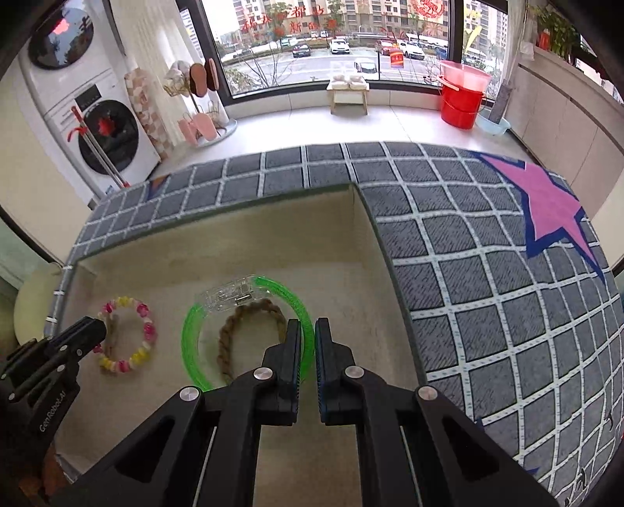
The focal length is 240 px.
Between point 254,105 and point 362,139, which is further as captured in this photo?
point 254,105

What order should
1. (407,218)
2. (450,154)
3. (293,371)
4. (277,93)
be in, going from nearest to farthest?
(293,371), (407,218), (450,154), (277,93)

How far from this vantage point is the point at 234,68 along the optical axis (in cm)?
127.0

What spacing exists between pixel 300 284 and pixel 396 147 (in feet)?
0.606

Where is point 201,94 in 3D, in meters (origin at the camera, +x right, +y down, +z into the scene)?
(-0.637, -1.058, 1.090)

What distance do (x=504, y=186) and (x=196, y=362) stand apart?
1.038 ft

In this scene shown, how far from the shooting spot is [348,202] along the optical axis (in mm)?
157

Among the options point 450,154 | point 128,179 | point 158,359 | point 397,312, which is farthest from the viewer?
point 128,179

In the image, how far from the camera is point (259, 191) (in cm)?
21.2

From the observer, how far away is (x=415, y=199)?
0.181m

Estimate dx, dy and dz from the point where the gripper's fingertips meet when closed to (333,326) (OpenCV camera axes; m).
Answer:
(0.015, -0.001, 0.009)

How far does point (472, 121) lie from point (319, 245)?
178.3 cm

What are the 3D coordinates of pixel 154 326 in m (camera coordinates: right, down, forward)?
(-0.113, 0.045, 0.150)

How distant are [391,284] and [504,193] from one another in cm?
18.9

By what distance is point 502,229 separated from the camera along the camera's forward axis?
0.155 meters

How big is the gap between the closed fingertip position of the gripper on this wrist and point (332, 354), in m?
0.041

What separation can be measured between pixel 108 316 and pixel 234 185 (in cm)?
17.3

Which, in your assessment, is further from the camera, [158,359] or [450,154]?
[450,154]

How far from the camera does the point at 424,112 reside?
132.7 cm

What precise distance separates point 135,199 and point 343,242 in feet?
0.916

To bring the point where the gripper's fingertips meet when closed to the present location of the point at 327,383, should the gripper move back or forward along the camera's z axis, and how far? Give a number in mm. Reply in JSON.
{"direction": "back", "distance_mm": 56}

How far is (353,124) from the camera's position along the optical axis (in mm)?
1280

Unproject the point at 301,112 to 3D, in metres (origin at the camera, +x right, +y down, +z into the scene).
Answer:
(-0.027, -1.097, 1.459)

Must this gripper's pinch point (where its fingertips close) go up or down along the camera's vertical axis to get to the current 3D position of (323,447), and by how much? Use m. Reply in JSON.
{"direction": "down", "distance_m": 0.061}

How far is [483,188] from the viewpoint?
0.590ft

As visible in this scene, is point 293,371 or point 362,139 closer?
point 293,371

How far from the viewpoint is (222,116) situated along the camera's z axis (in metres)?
1.449
